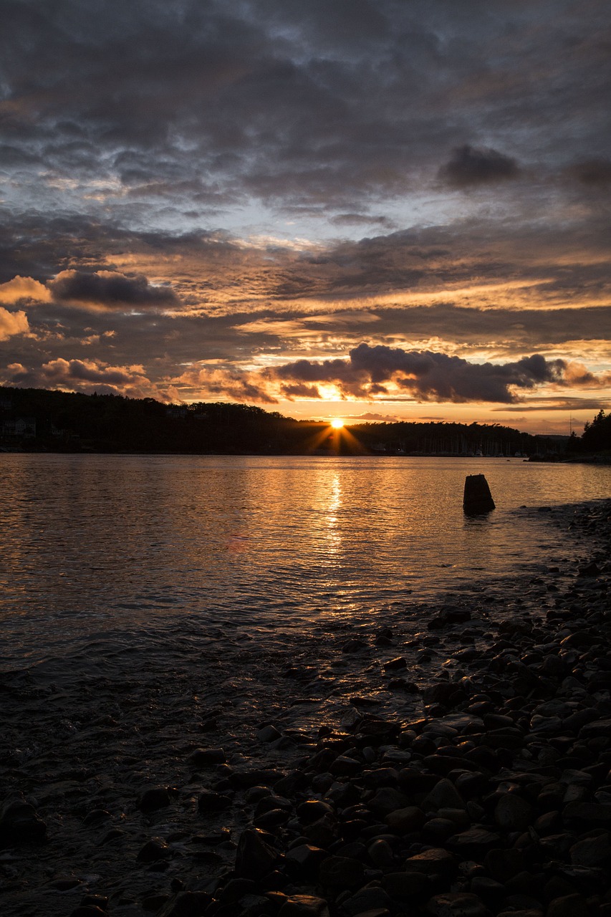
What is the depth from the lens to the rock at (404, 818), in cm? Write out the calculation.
Edge pixels: (388, 826), (424, 814)
Real size across the view ≈ 34.0 cm
Size in the image = √((424 - 388)² + (826 - 814)²) = 38 px
Focal length ≈ 590 px
Distance from the camera = focal length × real size / size in the image = 590 × 34.0 / 38 = 527.9 cm
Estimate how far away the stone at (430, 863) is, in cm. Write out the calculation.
Edge pixels: (405, 861), (455, 861)
Real size across the view ≈ 39.1 cm
Size in the image = 455 - 405 = 50 px
Distance from the camera = focal length × real size / size in the image = 590 × 39.1 / 50 = 461.4 cm
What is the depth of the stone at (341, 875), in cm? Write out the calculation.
Edge pixels: (318, 873), (364, 873)
Real size across the view ≈ 36.1 cm
Size in the image = 364 - 318 = 46 px
Distance from the camera = focal length × real size / size in the image = 590 × 36.1 / 46 = 463.0 cm
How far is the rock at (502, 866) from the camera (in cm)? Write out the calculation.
Edge pixels: (483, 864), (525, 864)
Real size across the view ≈ 32.3 cm
Size in the image = 525 - 483 = 42 px
Distance from the camera = focal length × real size / size in the image = 590 × 32.3 / 42 = 453.7 cm
